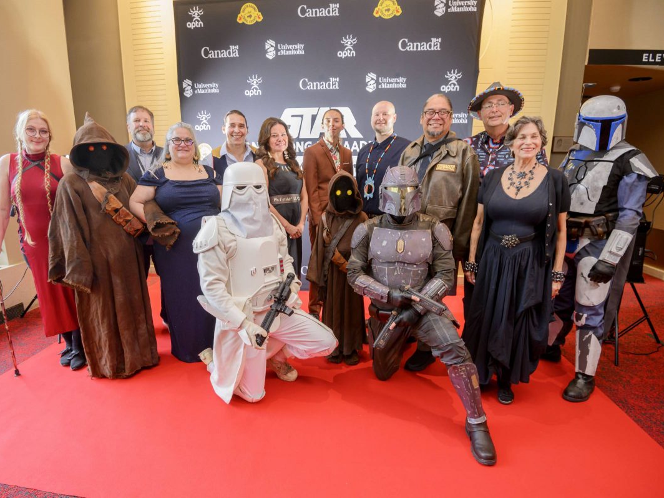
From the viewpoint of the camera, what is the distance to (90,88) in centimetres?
541

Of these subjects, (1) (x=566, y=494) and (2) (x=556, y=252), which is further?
(2) (x=556, y=252)

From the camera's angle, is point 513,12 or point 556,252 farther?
point 513,12

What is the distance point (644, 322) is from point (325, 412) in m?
4.04

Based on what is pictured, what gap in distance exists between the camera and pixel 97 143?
2788 mm

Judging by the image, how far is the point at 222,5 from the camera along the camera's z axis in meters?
5.06

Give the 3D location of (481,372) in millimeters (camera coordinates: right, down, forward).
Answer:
(1108, 916, 2815)

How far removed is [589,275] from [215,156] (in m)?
3.33

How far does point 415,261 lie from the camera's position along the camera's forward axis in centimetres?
258

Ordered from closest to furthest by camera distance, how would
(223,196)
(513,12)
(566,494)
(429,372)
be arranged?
(566,494) < (223,196) < (429,372) < (513,12)

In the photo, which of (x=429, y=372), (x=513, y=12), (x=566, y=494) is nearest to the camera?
(x=566, y=494)

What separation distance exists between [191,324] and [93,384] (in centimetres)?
87

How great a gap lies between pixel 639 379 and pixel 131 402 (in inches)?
160

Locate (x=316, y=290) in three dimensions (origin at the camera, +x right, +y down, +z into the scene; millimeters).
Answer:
(-139, 372, 3343)

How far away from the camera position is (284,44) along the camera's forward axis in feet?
16.7

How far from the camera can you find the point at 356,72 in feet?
16.6

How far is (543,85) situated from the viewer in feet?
16.3

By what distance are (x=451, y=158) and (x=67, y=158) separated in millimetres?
3250

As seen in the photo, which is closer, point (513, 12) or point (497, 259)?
point (497, 259)

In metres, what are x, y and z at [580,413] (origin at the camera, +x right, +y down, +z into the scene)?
(1.75, 1.16, 2.69)

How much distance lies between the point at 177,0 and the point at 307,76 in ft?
6.80

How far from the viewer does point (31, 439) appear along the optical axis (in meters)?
2.36

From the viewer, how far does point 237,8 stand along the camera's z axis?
5.06 metres
